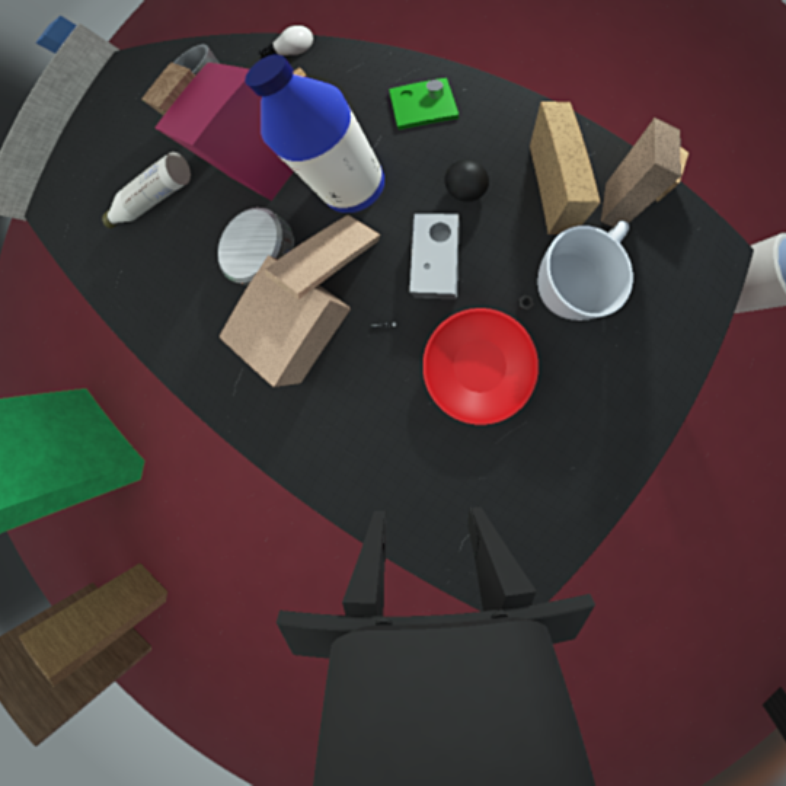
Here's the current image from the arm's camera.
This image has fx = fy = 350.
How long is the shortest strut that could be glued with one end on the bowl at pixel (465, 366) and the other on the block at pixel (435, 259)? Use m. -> 0.016
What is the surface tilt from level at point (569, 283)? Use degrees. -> 0
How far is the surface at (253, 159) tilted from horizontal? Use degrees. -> 90
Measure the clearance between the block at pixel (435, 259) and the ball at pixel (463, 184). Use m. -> 0.021
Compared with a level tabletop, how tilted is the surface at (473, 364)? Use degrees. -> 0
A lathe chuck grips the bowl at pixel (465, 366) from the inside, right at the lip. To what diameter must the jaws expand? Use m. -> 0.098
